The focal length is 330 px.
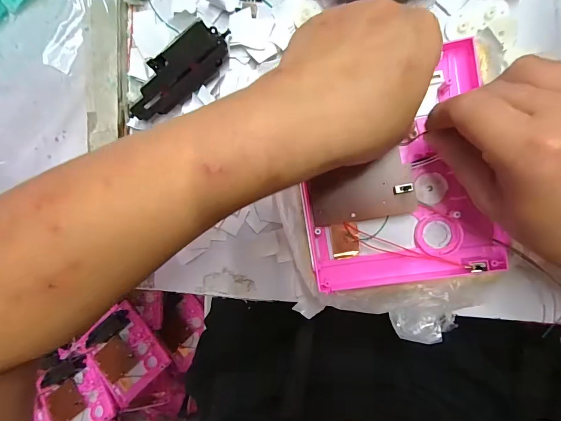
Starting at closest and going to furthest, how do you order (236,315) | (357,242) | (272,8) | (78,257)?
(78,257) → (357,242) → (272,8) → (236,315)

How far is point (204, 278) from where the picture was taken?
0.31m

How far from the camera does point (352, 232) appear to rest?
251mm

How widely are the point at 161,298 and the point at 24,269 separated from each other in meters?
0.62

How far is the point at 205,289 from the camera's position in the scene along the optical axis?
31.2cm

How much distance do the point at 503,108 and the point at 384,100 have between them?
0.06 m

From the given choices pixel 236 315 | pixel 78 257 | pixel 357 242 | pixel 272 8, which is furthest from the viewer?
pixel 236 315

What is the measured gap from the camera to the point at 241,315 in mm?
406

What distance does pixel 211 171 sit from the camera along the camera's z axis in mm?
130

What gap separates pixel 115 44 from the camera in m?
0.29

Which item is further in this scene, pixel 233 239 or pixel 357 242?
pixel 233 239

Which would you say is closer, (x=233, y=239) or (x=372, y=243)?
(x=372, y=243)

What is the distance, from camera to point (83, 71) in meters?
0.30

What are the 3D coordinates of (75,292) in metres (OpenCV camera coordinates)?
(-0.089, 0.036, 0.144)

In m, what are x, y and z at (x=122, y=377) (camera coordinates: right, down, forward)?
(-0.321, 0.339, 0.672)

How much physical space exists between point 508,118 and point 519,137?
12 millimetres

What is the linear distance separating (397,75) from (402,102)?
0.039 ft

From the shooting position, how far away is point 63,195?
0.451 ft

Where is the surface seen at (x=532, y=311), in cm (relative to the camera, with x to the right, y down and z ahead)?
(20.8, 8.3, 27.2)

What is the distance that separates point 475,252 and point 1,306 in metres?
0.28

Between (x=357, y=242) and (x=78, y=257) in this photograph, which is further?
(x=357, y=242)

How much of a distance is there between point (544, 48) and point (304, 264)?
248mm

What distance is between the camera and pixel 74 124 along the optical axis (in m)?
0.31
